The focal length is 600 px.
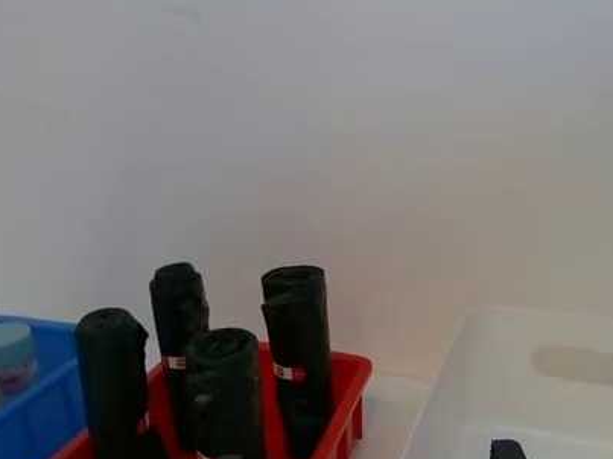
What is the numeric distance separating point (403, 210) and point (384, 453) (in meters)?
0.216

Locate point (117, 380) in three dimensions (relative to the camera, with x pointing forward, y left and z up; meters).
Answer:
(0.370, 0.115, -0.093)

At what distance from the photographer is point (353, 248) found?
22.78 inches

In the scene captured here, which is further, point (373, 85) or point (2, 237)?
point (2, 237)

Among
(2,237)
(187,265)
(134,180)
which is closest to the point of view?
(187,265)

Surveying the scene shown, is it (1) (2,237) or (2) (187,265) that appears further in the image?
(1) (2,237)

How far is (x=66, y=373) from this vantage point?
50.7 centimetres

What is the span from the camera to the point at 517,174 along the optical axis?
0.503 meters

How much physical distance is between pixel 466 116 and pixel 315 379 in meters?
0.252

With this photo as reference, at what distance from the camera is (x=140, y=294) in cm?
68.7

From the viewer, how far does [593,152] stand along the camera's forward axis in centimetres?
47.7

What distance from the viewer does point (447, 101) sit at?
0.507 meters

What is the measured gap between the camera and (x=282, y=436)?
500 mm

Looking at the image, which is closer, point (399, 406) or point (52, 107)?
point (399, 406)

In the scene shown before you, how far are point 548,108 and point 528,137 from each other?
2.7 cm

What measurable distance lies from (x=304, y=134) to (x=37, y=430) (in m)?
0.337

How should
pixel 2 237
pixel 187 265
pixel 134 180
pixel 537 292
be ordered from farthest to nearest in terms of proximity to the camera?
pixel 2 237 > pixel 134 180 > pixel 537 292 > pixel 187 265

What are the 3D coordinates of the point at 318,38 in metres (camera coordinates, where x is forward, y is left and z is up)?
(0.532, -0.012, 0.164)

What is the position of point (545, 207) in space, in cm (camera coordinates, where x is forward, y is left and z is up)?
(50.3, -20.5, 1.9)

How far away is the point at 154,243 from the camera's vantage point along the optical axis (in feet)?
2.162

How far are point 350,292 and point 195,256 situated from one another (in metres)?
0.172

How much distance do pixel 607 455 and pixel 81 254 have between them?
1.888 feet

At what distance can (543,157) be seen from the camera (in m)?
0.492
